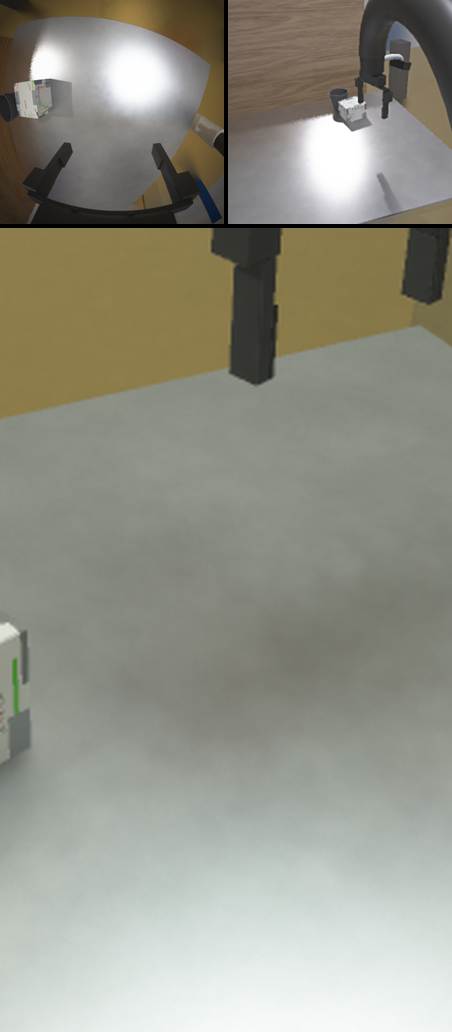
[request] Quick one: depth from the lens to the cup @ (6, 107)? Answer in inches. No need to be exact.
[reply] 8 in
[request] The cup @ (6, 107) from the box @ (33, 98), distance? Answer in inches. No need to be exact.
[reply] 6 in
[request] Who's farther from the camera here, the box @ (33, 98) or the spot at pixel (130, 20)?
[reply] The spot at pixel (130, 20)
